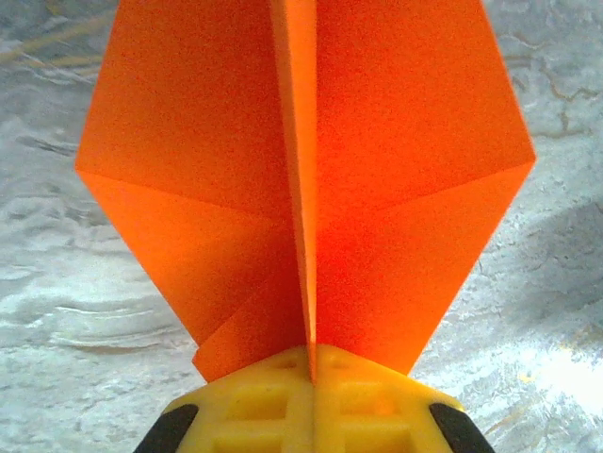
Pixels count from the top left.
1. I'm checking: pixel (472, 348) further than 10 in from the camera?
no
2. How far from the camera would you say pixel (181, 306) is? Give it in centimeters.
8.3
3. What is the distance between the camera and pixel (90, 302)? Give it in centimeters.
10.3
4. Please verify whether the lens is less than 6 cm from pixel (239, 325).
no
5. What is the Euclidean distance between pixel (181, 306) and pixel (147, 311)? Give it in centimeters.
3.2
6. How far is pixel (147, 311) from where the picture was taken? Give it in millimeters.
109
